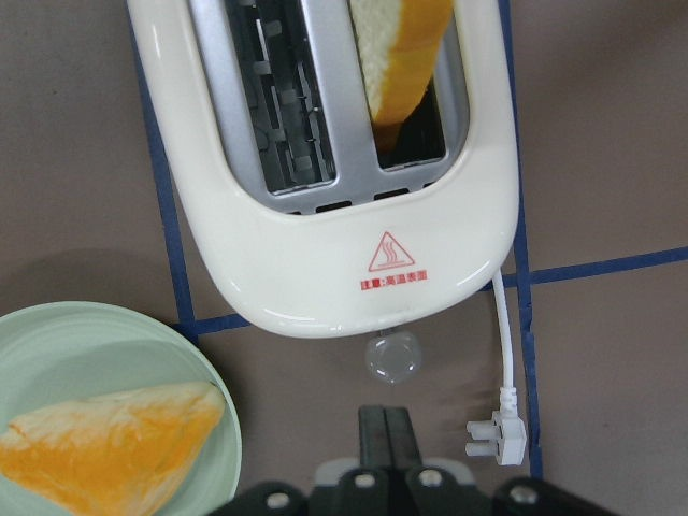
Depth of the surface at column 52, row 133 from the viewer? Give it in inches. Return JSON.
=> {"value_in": 12.2}
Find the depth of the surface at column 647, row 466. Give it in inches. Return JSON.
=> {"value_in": 15.3}
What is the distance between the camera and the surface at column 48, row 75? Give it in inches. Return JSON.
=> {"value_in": 12.0}
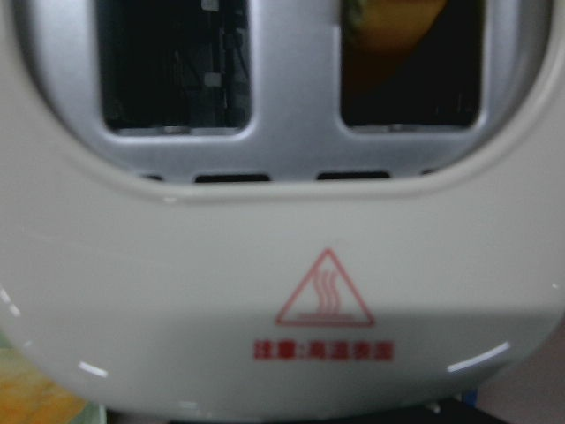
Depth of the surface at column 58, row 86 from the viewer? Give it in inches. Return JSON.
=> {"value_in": 2.7}
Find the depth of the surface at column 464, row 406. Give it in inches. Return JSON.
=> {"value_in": 4.1}
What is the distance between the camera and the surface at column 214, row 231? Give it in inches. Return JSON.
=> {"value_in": 2.9}
